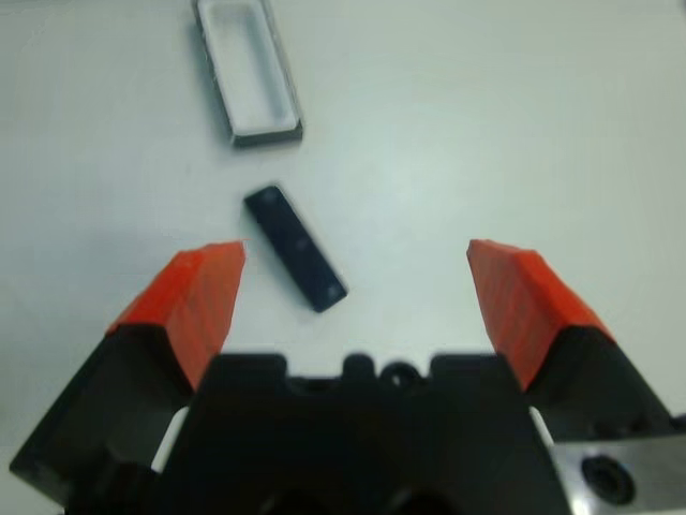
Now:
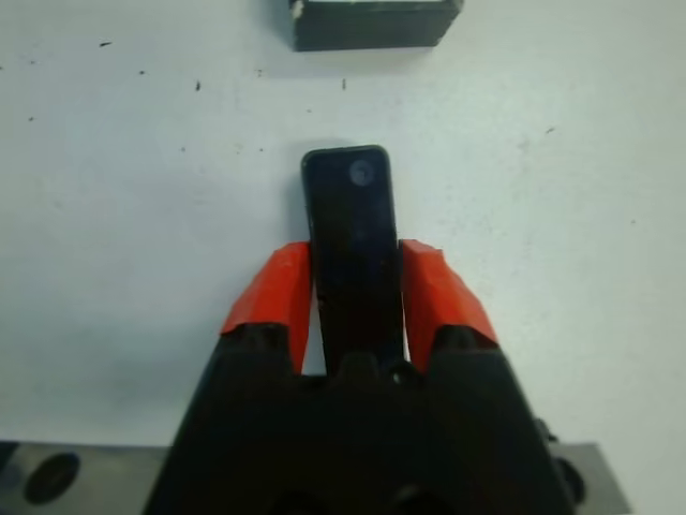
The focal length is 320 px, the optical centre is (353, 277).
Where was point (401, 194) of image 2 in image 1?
[300, 205]
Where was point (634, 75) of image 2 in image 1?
[400, 136]
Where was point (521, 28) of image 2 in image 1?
[341, 125]
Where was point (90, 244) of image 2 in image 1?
[134, 253]
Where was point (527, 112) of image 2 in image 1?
[353, 160]
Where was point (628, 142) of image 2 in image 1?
[407, 166]
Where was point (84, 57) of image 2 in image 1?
[127, 160]
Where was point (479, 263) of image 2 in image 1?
[349, 234]
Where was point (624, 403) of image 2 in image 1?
[452, 300]
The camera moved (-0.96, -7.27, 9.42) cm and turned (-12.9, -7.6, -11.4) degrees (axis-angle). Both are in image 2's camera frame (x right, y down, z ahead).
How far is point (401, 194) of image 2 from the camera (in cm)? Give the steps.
Same point in image 1: (300, 205)
Lens distortion: small
Without the rotation = (300, 205) rotated by (12.9, 7.6, 11.4) degrees = (364, 120)
Parallax in y = 120 - 194 = -74 px
Pixels from centre = 120 - 277 = -157 px
Depth = (focal length · move down - pixels from centre · move ahead) / parallax = (320 · (-7.27) - (-157) · 9.42) / (-74) = (-2326.4 - (-1478.94)) / (-74) = -847.46 / (-74) = 11.5 cm
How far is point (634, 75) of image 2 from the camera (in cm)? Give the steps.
Same point in image 1: (400, 136)
Lens distortion: too large to triangulate
Estimated depth ≈ 11.2 cm
